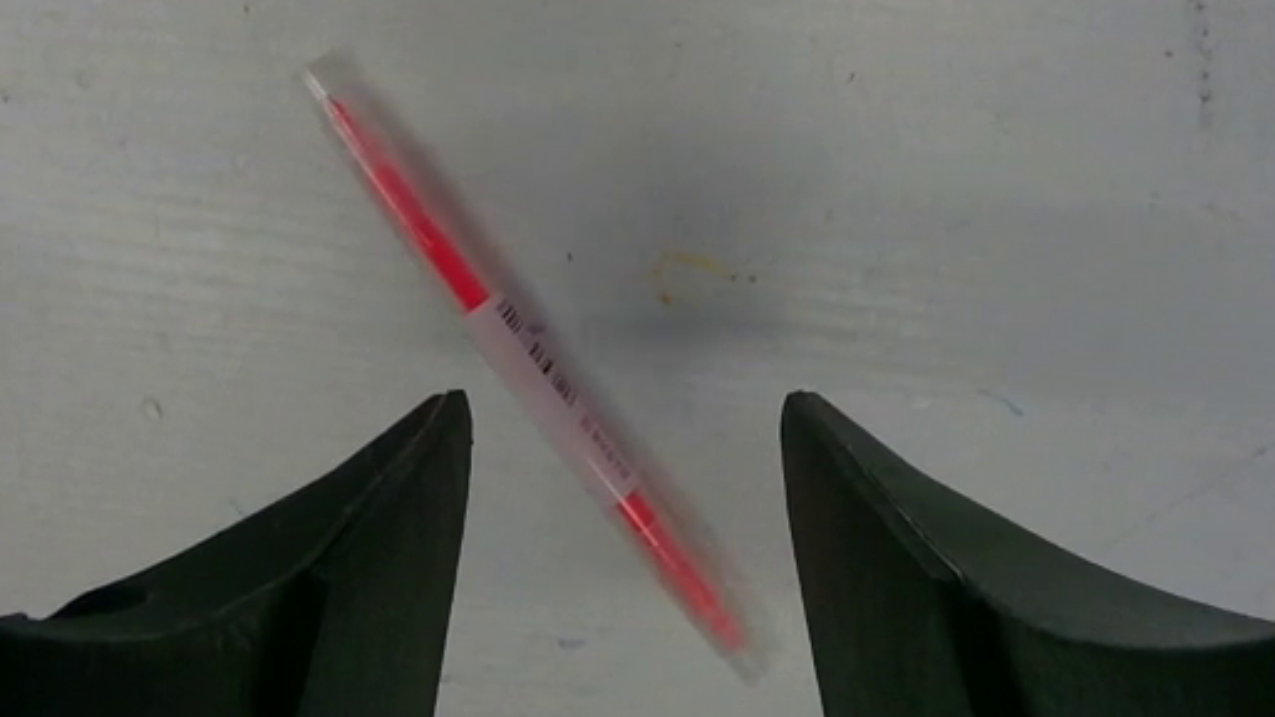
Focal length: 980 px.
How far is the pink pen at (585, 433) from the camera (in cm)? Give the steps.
Real span ≈ 14.9 cm
Opposite edges: (306, 72), (748, 643)
Apparent span = sqrt((748 - 306)^2 + (643 - 72)^2) = 722 px
Depth = focal length * real span / apparent span = 980 * 14.9 / 722 = 20.2 cm
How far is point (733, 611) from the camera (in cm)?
21.0
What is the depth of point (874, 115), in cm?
18.1
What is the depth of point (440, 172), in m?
0.183
